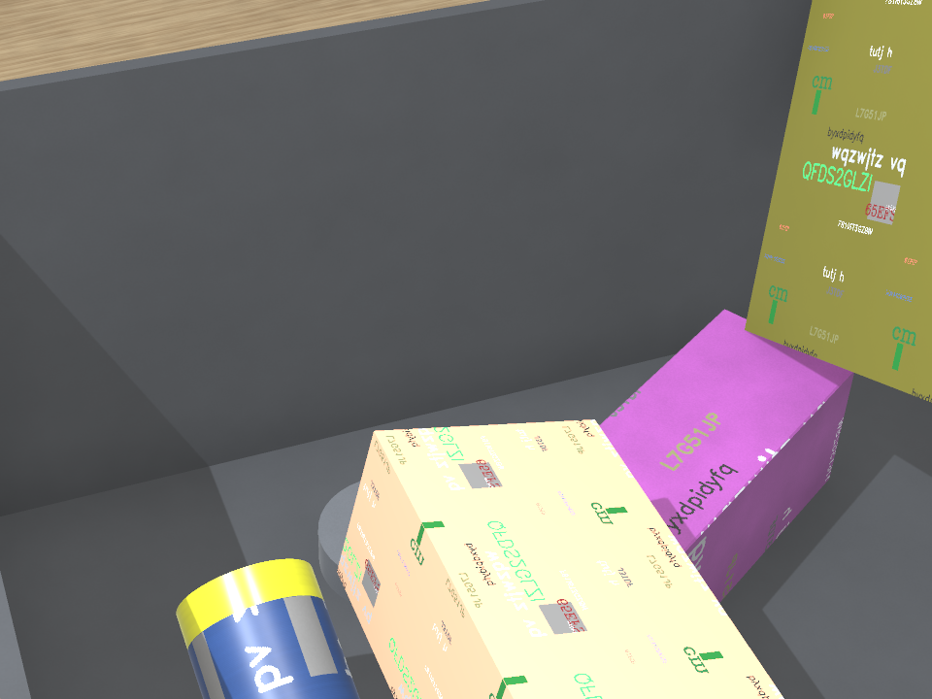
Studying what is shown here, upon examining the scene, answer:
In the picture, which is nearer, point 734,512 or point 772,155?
point 734,512

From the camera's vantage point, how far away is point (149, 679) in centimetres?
69.6

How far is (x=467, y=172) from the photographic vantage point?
2.427ft

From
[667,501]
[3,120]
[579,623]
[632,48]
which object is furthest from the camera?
[632,48]

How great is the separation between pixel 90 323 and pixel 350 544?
0.581 ft

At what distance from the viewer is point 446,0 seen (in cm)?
271.0

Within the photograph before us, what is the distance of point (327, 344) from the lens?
77.2 centimetres

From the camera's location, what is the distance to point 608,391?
84.0cm

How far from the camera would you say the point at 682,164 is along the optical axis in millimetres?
784

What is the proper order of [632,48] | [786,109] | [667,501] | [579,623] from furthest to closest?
[786,109] → [632,48] → [667,501] → [579,623]

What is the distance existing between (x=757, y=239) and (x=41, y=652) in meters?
0.39

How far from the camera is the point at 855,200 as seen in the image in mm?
702

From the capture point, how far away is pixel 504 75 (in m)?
0.71

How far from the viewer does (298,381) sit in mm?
779

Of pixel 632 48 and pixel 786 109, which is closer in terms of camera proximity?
pixel 632 48

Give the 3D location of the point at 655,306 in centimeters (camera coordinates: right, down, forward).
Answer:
(9.4, -2.1, 83.7)

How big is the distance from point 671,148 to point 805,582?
0.675ft

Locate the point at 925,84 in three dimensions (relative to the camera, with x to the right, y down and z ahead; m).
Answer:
(0.182, -0.105, 0.667)

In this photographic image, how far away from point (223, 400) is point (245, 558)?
7.4 cm

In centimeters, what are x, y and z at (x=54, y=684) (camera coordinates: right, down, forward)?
(-16.9, 13.8, 69.2)

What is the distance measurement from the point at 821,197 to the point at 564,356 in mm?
166

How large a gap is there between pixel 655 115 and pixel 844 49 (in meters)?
0.09
